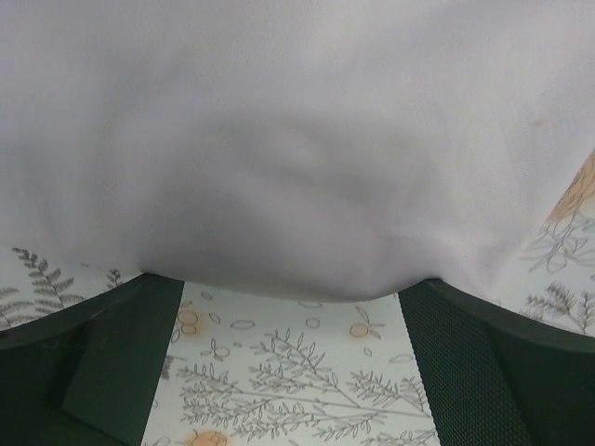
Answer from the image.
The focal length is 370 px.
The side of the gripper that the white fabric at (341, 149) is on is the right.
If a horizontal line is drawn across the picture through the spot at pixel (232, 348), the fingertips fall above it.
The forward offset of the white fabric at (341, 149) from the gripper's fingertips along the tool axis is 0.7 inches.
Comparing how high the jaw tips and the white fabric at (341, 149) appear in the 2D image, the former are lower.
